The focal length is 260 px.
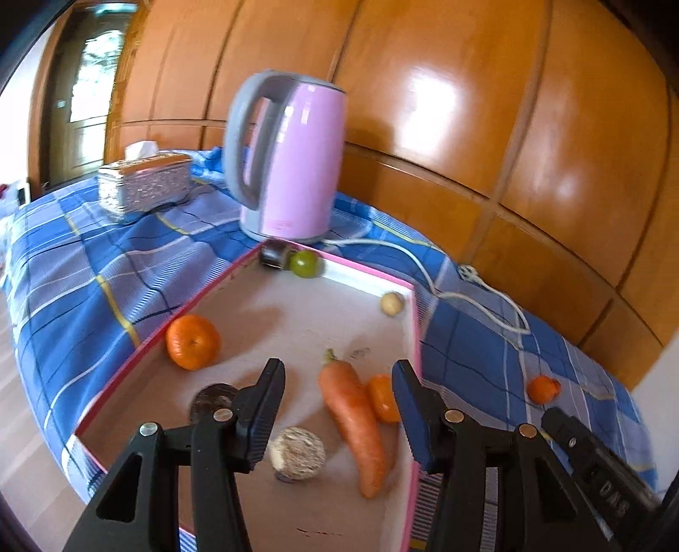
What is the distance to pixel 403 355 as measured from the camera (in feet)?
0.800

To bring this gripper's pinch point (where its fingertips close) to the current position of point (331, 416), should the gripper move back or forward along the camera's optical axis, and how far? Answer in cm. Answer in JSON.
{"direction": "forward", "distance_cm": 4.2}

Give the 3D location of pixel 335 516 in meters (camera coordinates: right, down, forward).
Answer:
(-0.001, 0.130, 0.112)

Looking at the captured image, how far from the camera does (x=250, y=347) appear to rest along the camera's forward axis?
20.3 cm

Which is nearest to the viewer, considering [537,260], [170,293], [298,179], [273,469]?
[273,469]

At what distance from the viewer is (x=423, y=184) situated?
449 millimetres

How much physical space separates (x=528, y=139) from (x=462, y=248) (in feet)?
0.881

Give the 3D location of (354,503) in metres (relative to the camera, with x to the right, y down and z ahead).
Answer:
(0.010, 0.127, 0.122)

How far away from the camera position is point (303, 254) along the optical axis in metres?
0.294

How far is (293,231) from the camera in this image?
35.1 cm

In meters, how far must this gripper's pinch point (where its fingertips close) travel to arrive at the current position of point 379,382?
0.060

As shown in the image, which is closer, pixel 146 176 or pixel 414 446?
pixel 414 446

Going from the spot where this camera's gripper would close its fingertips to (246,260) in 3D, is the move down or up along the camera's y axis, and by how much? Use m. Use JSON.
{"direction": "up", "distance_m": 0.072}

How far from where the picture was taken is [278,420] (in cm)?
15.9

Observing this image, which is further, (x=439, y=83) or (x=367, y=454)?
(x=439, y=83)

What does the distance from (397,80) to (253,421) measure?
1.833 feet

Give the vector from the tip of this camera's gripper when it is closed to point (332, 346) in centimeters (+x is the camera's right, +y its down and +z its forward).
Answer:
(-0.4, 1.1, 10.1)

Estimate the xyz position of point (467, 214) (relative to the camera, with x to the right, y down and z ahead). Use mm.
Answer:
(250, -155, 440)

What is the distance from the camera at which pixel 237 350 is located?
0.644 feet

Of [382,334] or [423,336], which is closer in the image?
[382,334]

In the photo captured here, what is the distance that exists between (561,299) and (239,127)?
0.649 meters

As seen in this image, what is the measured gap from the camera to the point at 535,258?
1.341 ft

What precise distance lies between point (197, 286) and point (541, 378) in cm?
42.3

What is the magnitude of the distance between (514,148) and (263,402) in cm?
53.3

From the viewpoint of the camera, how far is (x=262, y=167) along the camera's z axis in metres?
0.295

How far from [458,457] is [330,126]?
0.358 m

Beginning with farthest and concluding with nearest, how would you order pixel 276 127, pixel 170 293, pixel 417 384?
pixel 276 127
pixel 170 293
pixel 417 384
